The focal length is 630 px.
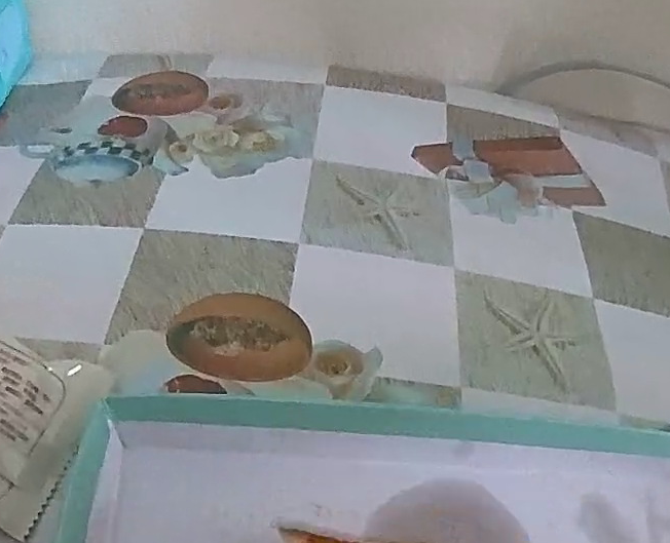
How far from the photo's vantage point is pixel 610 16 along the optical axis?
1.116 feet

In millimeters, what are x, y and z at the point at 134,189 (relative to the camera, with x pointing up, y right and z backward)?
(42, -92, -285)

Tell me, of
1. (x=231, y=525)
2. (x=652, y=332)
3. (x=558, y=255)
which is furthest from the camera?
(x=558, y=255)

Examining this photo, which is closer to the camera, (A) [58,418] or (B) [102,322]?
(A) [58,418]

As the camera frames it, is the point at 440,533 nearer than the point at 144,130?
Yes

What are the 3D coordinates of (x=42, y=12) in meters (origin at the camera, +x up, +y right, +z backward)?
(0.177, -0.177, -0.347)

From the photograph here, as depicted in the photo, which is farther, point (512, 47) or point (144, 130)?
point (512, 47)

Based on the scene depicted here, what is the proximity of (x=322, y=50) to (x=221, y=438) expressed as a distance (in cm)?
26.7

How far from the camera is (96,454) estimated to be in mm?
172

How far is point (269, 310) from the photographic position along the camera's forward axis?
0.801ft

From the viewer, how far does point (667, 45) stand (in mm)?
346

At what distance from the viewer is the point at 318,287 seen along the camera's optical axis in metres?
0.255

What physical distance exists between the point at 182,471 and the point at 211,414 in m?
0.024

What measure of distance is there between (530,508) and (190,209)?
188 millimetres

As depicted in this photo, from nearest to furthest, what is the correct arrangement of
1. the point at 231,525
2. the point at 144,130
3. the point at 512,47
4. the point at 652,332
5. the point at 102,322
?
the point at 231,525 → the point at 102,322 → the point at 652,332 → the point at 144,130 → the point at 512,47

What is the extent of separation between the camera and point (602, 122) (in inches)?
14.65

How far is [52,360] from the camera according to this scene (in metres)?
0.204

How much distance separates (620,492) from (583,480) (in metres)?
0.017

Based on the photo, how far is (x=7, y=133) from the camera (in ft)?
1.026

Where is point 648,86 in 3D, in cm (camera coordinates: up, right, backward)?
(13.4, 19.7, -36.7)

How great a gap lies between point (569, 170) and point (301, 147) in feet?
0.478

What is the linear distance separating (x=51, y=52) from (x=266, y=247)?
230 millimetres

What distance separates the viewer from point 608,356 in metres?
0.251
